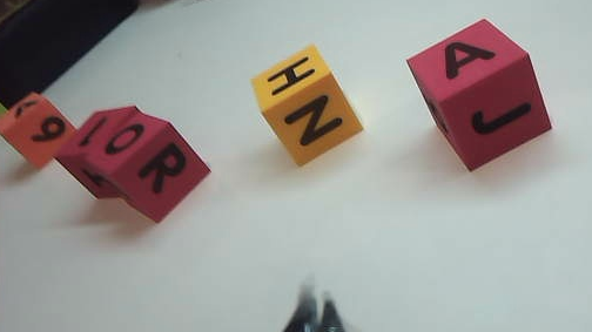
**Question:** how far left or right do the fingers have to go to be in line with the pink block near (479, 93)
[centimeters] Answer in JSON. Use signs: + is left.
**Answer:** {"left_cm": -6.0}

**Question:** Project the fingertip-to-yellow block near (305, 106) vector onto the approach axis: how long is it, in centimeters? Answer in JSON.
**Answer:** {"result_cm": 22.0}

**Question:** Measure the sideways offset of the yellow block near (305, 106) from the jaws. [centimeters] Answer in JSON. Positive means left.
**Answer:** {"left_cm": 3.5}

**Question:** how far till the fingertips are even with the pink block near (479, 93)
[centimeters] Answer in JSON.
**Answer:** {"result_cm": 16.5}

